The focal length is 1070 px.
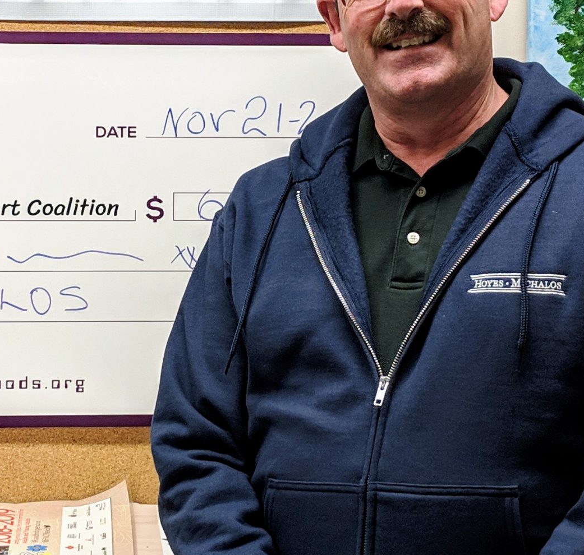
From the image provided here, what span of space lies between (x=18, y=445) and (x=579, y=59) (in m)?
1.14

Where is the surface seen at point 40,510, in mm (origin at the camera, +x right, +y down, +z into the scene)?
(-417, 387, 1735)

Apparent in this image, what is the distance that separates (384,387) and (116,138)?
0.80 metres

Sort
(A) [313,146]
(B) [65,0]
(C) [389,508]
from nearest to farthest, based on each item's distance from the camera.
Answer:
(C) [389,508] → (A) [313,146] → (B) [65,0]

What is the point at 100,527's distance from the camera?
65.7 inches

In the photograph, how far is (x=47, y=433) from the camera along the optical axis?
69.4 inches

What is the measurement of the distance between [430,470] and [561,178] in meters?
0.34

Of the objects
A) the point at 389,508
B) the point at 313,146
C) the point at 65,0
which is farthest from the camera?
the point at 65,0

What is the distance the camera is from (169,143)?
176 cm

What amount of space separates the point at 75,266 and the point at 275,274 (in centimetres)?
61

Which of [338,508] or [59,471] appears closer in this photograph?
[338,508]

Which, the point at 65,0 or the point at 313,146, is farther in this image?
the point at 65,0

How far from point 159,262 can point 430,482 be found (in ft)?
2.59

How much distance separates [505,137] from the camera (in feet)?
3.92

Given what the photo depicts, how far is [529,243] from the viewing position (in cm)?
113

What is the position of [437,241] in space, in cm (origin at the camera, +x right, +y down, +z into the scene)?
(15, -4, 119)

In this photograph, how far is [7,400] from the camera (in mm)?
1737

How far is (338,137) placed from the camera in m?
1.30

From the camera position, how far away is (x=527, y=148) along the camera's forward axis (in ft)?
3.90

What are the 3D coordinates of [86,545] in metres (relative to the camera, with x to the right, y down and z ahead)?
(-0.31, 0.41, 1.60)

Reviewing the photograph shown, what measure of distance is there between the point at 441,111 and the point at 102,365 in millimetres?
789

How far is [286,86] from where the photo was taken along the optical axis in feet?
5.84

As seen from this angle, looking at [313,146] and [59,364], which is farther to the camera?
[59,364]
